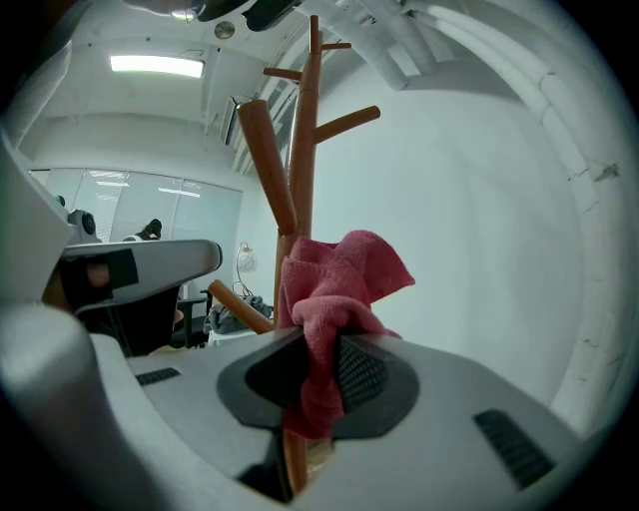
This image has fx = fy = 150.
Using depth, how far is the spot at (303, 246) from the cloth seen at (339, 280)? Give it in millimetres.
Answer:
39 millimetres
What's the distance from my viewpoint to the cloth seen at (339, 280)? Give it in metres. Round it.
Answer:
0.10 metres
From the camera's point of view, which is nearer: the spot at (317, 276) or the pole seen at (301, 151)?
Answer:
The spot at (317, 276)
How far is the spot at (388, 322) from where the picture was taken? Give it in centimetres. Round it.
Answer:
50 centimetres
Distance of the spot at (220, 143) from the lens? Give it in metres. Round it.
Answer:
1.41 metres
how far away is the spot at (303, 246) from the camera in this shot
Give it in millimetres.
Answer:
114 millimetres
